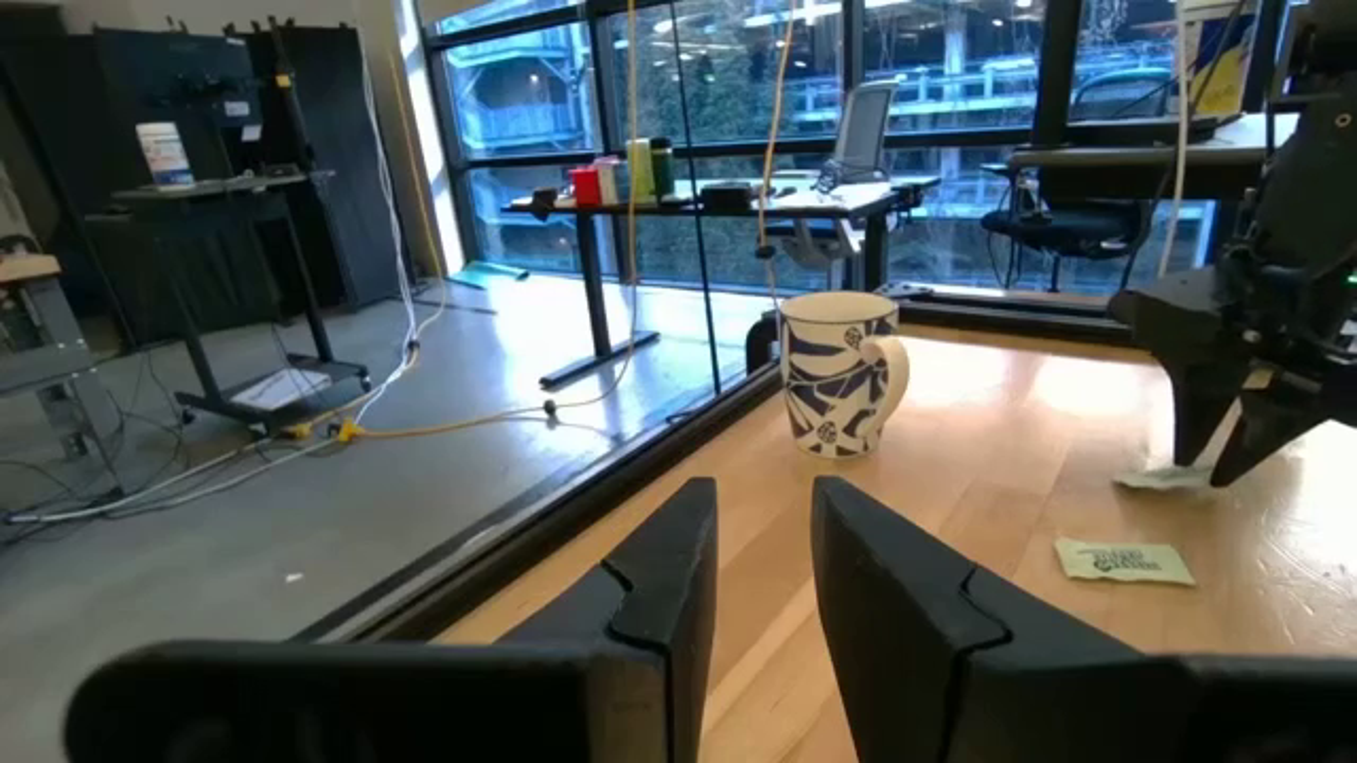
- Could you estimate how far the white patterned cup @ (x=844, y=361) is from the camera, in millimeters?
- about 472 millimeters
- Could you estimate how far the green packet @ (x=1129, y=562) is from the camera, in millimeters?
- about 382 millimeters
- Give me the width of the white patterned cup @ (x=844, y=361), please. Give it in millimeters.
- about 88 millimeters
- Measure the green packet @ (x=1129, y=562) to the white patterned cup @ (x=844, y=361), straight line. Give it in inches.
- about 8.0 inches
